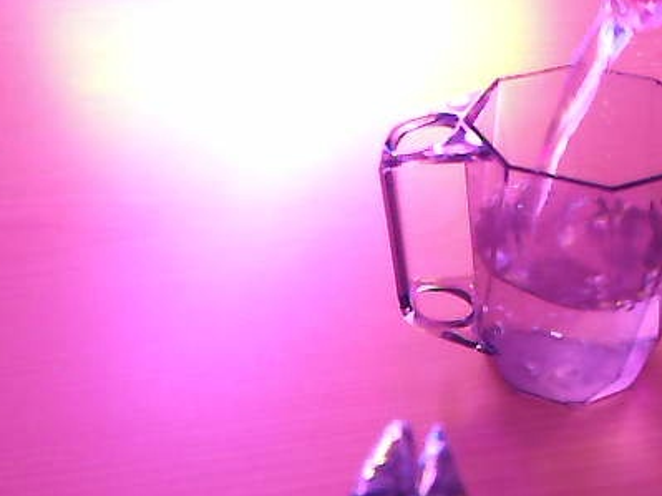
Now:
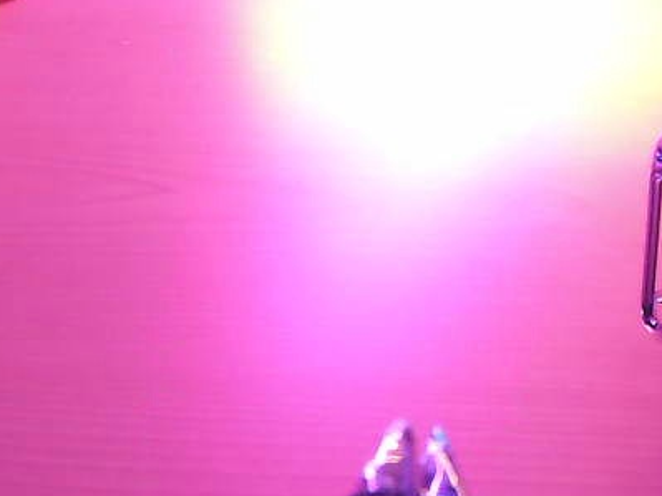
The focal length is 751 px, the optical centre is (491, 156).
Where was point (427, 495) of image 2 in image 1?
on the gripper
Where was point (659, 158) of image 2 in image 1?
[385, 149]
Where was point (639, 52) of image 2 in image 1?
[430, 48]
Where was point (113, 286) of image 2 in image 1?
out of view
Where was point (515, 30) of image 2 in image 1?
[306, 36]
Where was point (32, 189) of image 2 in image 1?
out of view
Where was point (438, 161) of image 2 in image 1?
[217, 178]
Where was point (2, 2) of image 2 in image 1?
out of view
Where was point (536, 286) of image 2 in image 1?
[314, 292]
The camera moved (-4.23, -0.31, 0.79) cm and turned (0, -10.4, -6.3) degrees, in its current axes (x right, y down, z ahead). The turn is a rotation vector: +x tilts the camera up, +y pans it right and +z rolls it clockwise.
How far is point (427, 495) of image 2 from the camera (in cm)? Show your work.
In image 1: it moves with the camera, so can't triangulate
Estimated depth ≈ 8.6 cm
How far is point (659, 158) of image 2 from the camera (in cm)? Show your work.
In image 1: (385, 149)
Lens distortion: small
Without the rotation = (385, 149) rotated by (0, 10.4, 6.3) degrees = (523, 145)
Parallax in x = 523 − 659 = -136 px
Pixels from centre = 523 − 491 = 32 px
Depth = (focal length × move right − pixels from centre × move ahead) / parallax = (751 × (-4.23) − 32 × 0.79) / (-136) = (-3176.73 − 25.28) / (-136) = -3202.01 / (-136) = 23.5 cm
